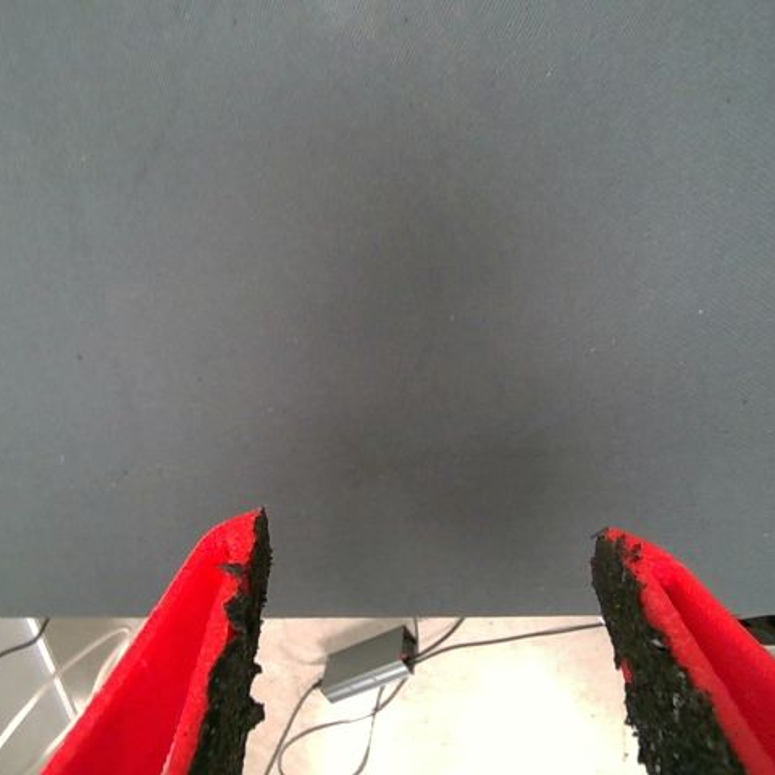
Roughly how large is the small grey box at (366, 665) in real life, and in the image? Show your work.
Actual span ≈ 23.7 cm
Opposite edges: (322, 683), (415, 647)
Span in pixels = √((415 − 322)² + (683 − 647)²) = 100 px
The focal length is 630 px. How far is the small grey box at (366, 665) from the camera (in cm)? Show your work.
Distance from the camera = focal length × actual span / span in pixels = 630 × 23.7 / 100 = 149.3 cm
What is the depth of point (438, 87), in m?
0.159
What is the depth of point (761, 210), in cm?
16.3
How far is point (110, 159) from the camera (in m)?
0.174
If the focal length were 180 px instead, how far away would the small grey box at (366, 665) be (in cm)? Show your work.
Distance from the camera = focal length × actual span / span in pixels = 180 × 23.7 / 100 = 42.7 cm
